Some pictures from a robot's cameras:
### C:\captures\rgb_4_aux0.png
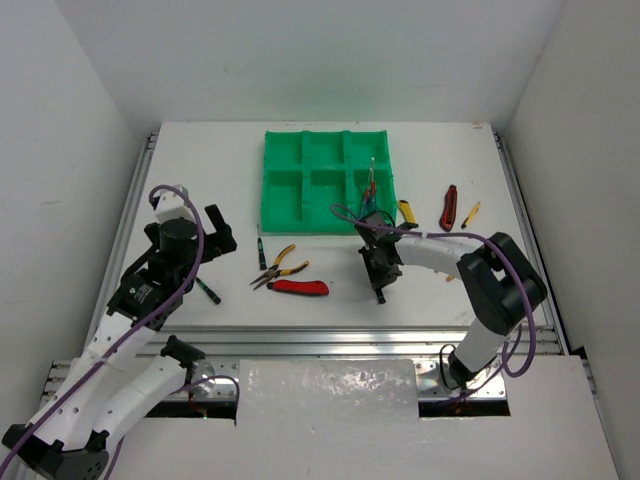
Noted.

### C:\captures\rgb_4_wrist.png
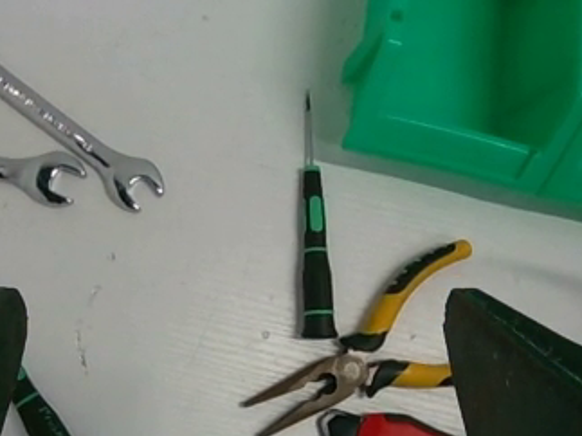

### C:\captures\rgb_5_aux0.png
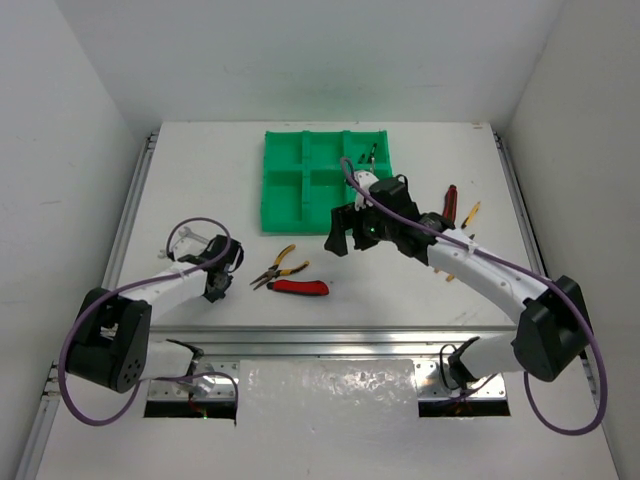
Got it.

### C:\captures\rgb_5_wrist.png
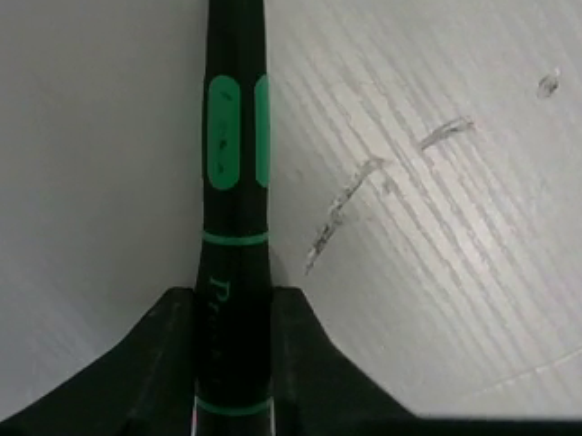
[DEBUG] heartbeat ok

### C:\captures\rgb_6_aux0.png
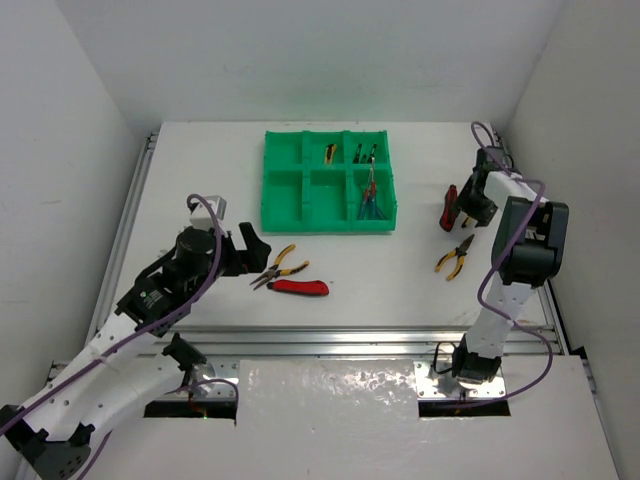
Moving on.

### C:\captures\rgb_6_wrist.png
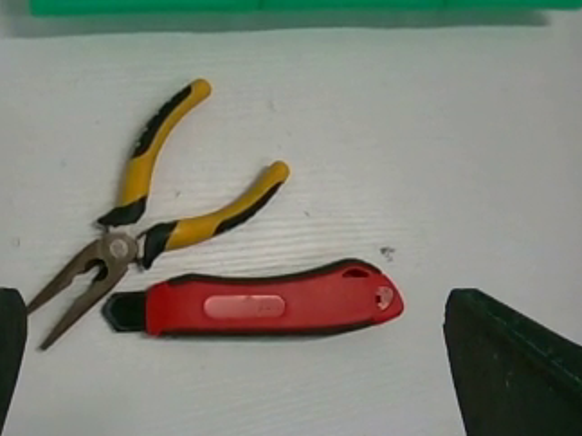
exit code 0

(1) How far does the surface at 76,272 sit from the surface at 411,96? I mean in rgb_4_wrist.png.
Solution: 8.8 inches
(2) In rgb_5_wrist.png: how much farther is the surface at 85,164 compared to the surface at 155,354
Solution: 1.3 inches
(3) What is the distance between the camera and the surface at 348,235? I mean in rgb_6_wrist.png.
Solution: 16.0 inches
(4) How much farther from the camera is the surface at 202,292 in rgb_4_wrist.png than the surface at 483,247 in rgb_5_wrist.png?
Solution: 8.8 inches
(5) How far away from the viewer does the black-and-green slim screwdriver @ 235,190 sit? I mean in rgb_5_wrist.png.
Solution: 5.2 inches
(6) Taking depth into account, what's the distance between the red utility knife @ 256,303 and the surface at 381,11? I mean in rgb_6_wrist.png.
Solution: 8.2 inches
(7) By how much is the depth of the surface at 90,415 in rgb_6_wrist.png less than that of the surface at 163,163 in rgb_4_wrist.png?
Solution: 2.0 inches
